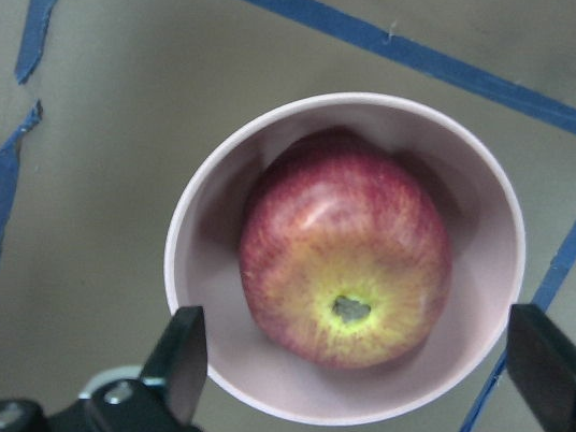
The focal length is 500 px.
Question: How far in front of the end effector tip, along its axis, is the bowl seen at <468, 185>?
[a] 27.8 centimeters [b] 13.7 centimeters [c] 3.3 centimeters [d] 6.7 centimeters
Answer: [c] 3.3 centimeters

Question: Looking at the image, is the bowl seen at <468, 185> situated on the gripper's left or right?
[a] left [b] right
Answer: [b] right

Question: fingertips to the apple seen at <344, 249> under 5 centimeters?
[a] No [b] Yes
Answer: [b] Yes

